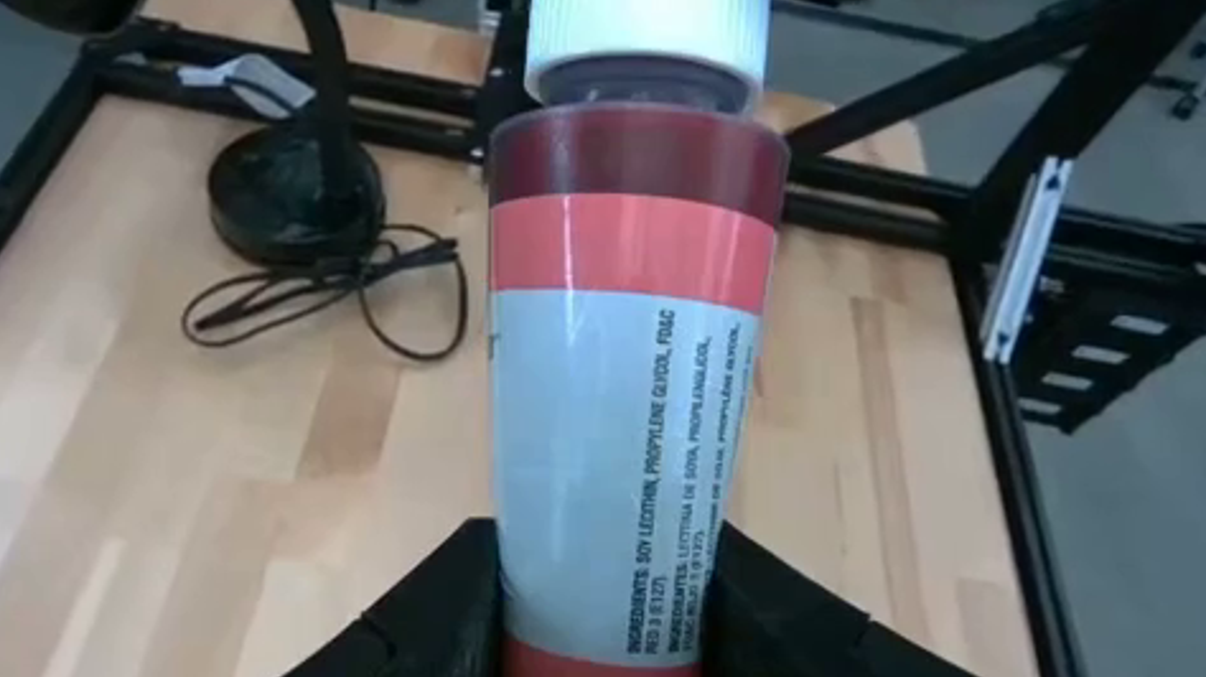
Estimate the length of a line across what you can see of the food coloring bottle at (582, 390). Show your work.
Real span ~ 2.9 cm
Endpoints: (492, 390), (749, 390)
Apparent span = 749 - 492 = 257 px
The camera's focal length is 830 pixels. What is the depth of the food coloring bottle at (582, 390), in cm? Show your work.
Depth = focal length * real span / apparent span = 830 * 2.9 / 257 = 9.4 cm
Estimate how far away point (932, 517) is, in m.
0.558
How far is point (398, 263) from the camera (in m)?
0.574
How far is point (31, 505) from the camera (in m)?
0.474
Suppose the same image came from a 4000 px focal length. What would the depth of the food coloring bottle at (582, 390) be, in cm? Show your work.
Depth = focal length * real span / apparent span = 4000 * 2.9 / 257 = 45.1 cm
